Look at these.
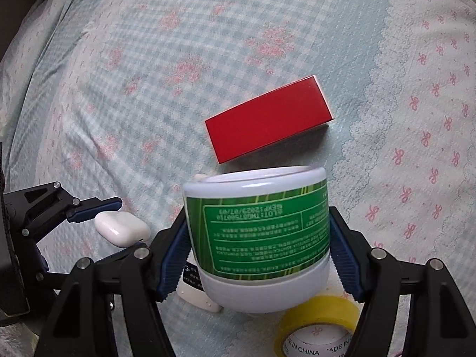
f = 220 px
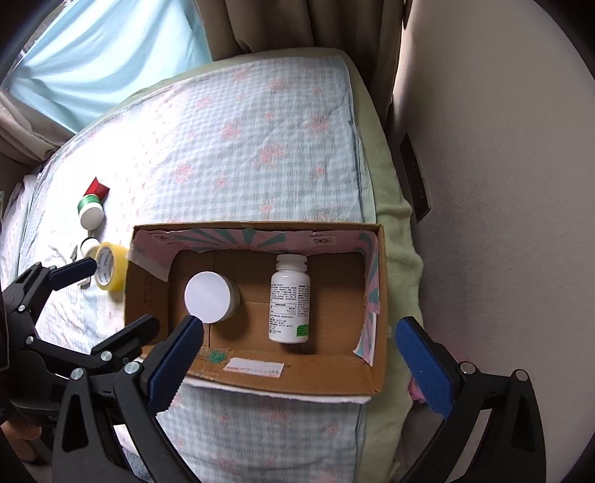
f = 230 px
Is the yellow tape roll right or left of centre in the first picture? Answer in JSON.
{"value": "right"}
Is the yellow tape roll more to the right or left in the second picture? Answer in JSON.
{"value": "left"}
